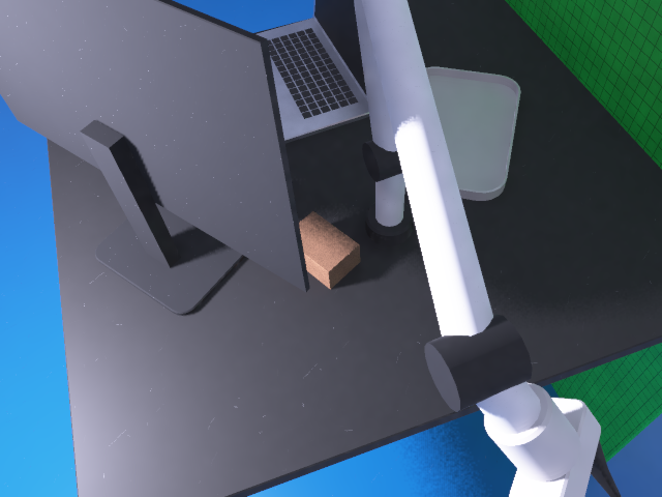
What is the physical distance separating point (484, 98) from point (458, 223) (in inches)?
28.37

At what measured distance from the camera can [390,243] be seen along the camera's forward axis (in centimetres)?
95.4

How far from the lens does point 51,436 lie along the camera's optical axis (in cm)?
171.1

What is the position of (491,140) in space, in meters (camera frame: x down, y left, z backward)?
(-0.197, -0.292, -1.082)

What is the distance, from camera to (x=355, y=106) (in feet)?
3.752

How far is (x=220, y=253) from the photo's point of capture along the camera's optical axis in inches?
37.97

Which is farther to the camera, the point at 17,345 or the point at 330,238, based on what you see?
the point at 17,345

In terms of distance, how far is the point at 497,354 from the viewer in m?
0.455

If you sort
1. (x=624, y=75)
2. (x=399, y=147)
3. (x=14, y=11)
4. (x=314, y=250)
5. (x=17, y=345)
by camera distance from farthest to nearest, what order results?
(x=17, y=345)
(x=624, y=75)
(x=314, y=250)
(x=14, y=11)
(x=399, y=147)

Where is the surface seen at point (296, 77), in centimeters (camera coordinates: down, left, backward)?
(-34.6, 7.0, -120.2)

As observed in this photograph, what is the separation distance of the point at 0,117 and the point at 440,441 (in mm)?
2211

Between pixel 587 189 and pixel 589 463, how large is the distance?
0.587 m

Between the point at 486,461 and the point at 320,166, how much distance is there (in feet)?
3.249

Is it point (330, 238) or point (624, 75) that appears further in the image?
point (624, 75)

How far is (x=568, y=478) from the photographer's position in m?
0.511

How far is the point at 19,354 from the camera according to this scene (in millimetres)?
1870

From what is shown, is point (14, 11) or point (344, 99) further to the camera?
point (344, 99)

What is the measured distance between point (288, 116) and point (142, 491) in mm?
695

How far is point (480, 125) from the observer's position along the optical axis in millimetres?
1105

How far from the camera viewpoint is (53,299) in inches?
77.97

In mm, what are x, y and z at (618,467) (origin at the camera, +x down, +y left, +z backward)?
(576, -756, -1568)

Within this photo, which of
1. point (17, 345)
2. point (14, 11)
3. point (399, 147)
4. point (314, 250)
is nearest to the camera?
point (399, 147)

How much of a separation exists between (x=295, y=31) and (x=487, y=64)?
416 mm
